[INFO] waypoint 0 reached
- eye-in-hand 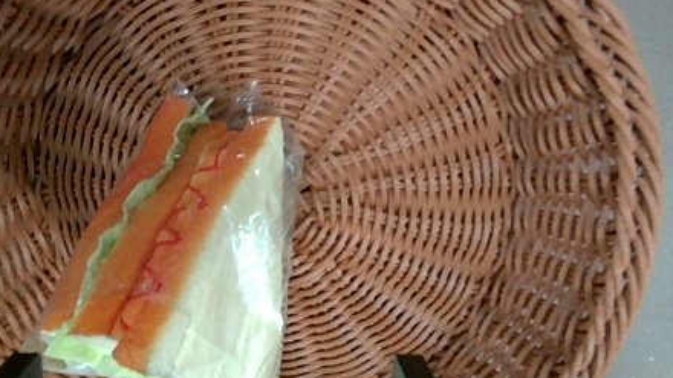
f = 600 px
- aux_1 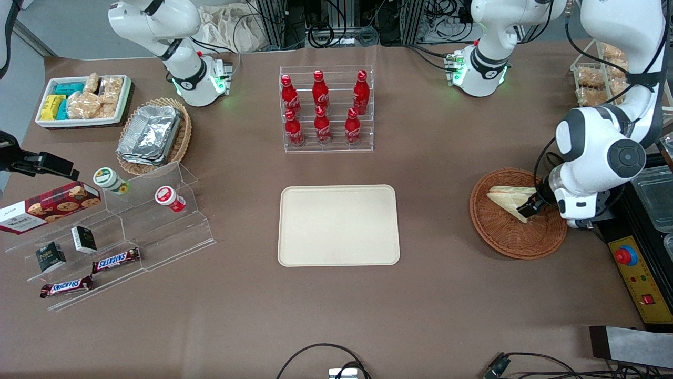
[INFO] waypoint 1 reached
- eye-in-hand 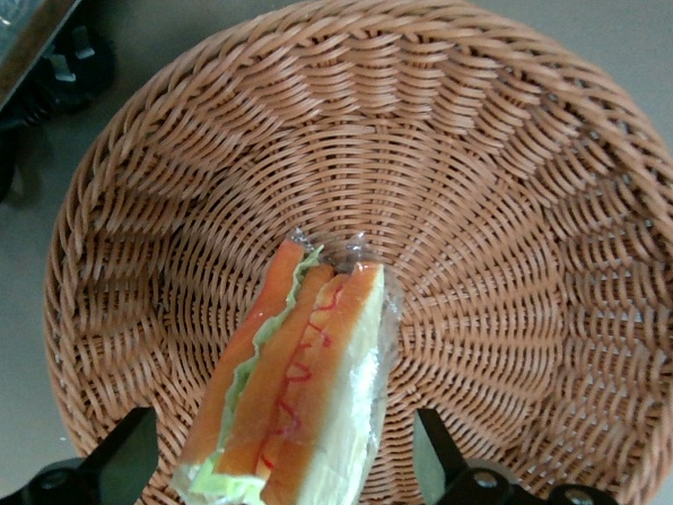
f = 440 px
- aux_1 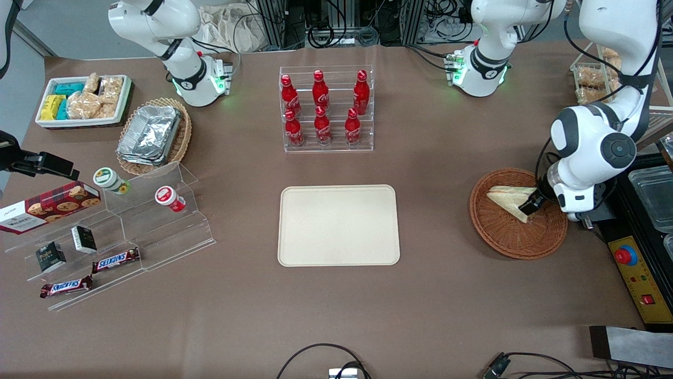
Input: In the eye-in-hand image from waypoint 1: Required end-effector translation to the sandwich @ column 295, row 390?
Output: right by 0.3 cm; up by 1.7 cm; back by 1.5 cm
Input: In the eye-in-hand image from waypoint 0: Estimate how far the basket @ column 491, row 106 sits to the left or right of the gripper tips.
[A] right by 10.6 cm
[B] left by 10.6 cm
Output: A
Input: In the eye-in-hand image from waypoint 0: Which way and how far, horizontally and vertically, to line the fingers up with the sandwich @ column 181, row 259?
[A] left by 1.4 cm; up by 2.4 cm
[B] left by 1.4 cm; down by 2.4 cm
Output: A
